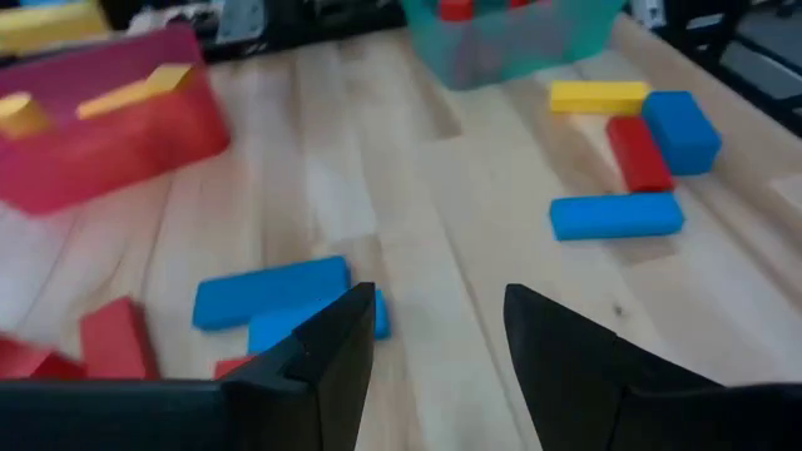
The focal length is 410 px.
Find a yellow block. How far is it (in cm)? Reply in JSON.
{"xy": [608, 98], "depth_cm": 32.5}
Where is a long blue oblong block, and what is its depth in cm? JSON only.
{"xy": [617, 214], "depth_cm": 24.8}
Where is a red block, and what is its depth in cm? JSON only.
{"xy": [647, 176], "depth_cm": 26.6}
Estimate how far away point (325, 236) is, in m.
0.279
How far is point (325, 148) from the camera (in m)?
0.340
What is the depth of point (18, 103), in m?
0.311
